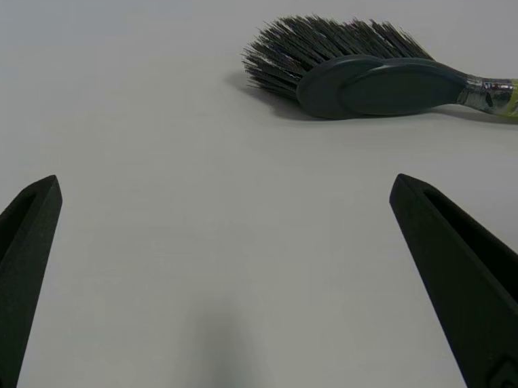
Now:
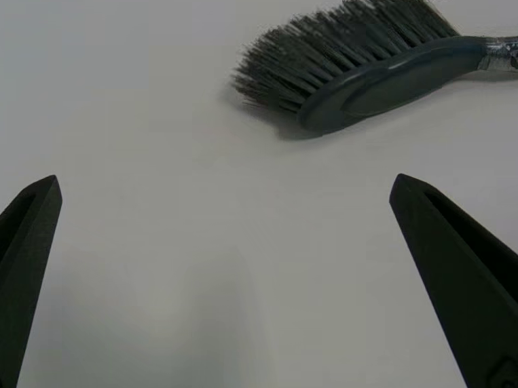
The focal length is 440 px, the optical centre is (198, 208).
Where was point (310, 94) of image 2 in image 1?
[311, 68]
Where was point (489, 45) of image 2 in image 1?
[469, 81]
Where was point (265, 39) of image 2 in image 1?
[280, 22]
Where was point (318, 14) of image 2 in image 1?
[330, 20]
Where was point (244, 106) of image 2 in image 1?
[247, 89]
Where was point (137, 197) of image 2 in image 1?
[122, 125]
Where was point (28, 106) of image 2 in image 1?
[40, 49]
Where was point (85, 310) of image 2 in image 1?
hidden
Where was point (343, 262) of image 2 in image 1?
[315, 207]
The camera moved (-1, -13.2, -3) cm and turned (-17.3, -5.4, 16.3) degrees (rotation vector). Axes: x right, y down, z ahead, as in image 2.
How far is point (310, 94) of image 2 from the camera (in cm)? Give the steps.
Match in image 1: (311, 68)
Lens distortion: small
Without the rotation = (311, 68) rotated by (17.3, 5.4, -16.3) degrees = (306, -145)
Parallax in y = -145 − 94 = -239 px
Pixels from centre = -145 − 208 = -353 px
Depth = (focal length × move down − pixels from centre × move ahead) ÷ parallax = (440 × (-13.2) − (-353) × (-3)) ÷ (-239) = (-5808 − 1059) ÷ (-239) = -6867 ÷ (-239) = 28.7 cm
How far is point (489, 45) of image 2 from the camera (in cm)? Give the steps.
Match in image 1: (469, 81)
Lens distortion: small
Without the rotation = (469, 81) rotated by (17.3, 5.4, -16.3) degrees = (508, -201)
Parallax in y = -201 − 45 = -246 px
Pixels from centre = -201 − 208 = -409 px
Depth = (focal length × move down − pixels from centre × move ahead) ÷ parallax = (440 × (-13.2) − (-409) × (-3)) ÷ (-246) = (-5808 − 1227) ÷ (-246) = -7035 ÷ (-246) = 28.6 cm
